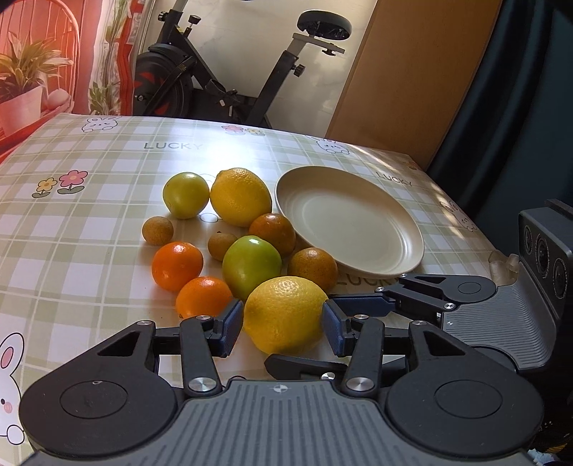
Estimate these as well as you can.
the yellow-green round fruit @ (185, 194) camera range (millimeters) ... 237
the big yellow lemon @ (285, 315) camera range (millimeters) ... 148
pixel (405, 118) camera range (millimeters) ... 616
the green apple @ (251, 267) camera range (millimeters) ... 194
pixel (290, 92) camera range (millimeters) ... 1257
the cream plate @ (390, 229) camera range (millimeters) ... 339
